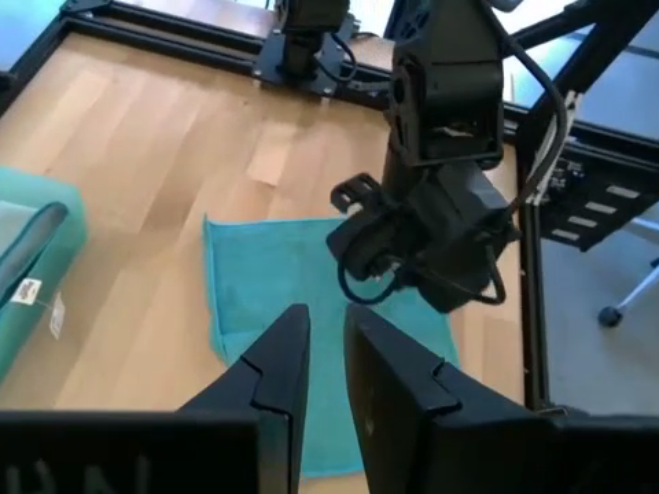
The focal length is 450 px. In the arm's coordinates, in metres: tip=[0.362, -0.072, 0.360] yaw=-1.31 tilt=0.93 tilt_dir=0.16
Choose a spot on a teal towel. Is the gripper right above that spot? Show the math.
Teal towel: pixel (271, 265)
Where the gripper would land: (248, 480)
Offset right in the picture ≈ 0.015 m
Offset up in the picture ≈ 0.227 m
Picture right, in the arm's axes = (cos(yaw), sin(yaw)) = (cos(-1.31), sin(-1.31)) = (0.258, -0.966)
Picture up, in the arm's axes = (-sin(yaw), cos(yaw)) = (0.966, 0.258)
Move = offset right × picture right + offset up × picture up = 0.015 × (0.258, -0.966) + 0.227 × (0.966, 0.258) = (0.223, 0.044) m
New position = tip + move = (0.362, -0.072) + (0.223, 0.044) = (0.585, -0.028) m
Distance to move = √(0.223² + 0.044²) = 0.227 m
Lined up (within 0.02 m)? 0.227 ≥ 0.02, so no
